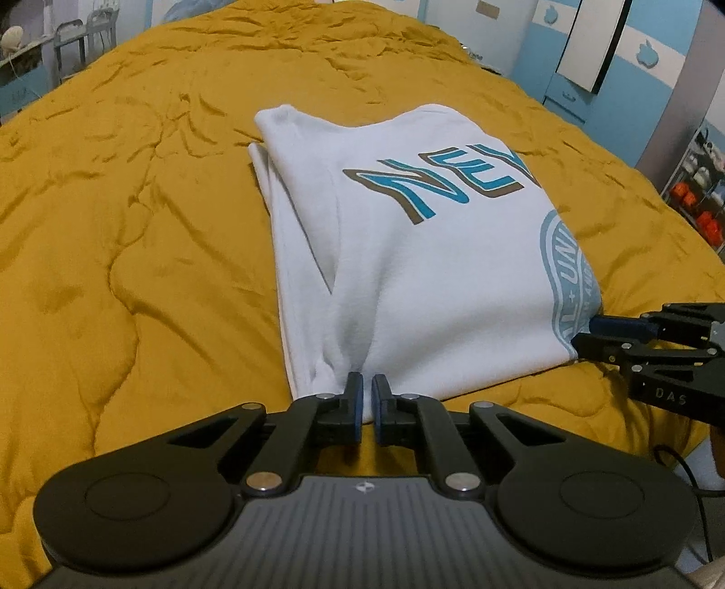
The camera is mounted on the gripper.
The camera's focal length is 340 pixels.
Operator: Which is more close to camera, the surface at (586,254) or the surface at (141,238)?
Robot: surface at (141,238)
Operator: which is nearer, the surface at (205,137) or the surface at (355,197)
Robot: surface at (355,197)
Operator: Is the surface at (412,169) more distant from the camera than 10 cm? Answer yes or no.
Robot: Yes.
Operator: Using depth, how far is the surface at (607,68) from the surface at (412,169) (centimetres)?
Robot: 190.3
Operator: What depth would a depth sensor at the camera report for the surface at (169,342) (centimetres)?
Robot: 13.3
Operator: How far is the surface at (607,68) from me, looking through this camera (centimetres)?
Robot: 110.1
